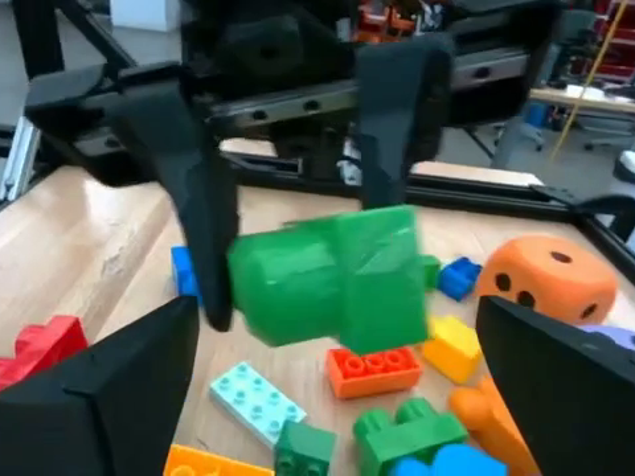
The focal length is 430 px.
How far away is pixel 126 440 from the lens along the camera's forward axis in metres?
0.069

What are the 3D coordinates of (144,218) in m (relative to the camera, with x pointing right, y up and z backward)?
(-0.200, 0.022, -0.485)

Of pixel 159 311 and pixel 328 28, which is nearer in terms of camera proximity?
pixel 159 311

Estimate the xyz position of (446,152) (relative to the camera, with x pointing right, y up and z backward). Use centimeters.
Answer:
(96.2, 63.9, -324.4)

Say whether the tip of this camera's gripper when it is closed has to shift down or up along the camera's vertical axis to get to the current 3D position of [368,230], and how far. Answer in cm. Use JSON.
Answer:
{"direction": "up", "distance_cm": 2.1}

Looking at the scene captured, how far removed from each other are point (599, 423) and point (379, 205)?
0.231 feet

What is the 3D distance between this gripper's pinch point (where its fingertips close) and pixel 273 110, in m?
0.082

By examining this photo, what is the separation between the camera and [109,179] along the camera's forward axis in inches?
7.27

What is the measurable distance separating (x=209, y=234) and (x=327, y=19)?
3.29 inches

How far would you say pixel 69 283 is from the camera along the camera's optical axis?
1.231 feet

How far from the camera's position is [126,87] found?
145mm

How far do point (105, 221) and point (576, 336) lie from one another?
484 mm

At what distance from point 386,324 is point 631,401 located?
4.2cm

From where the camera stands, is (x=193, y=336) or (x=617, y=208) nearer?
(x=193, y=336)

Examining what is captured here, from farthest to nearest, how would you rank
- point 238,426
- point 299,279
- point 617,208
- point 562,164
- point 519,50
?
point 562,164, point 617,208, point 238,426, point 519,50, point 299,279

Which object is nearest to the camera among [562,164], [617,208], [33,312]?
[33,312]

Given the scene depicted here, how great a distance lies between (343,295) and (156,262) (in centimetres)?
36.7

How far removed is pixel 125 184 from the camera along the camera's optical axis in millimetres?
190

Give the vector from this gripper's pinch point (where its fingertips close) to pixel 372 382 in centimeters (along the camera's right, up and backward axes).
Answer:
(3.3, -8.4, -19.5)

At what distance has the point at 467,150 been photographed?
3373mm

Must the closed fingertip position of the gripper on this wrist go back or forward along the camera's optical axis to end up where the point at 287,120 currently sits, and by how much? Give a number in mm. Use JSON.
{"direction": "forward", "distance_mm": 61}

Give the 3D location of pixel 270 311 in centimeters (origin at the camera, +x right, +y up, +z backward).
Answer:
(-1.0, -1.6, -9.1)

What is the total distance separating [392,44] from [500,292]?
0.305m

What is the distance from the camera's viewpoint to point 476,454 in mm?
250

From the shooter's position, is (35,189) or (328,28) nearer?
(328,28)

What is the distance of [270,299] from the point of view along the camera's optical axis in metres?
0.090

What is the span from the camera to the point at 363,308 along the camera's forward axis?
0.090 metres
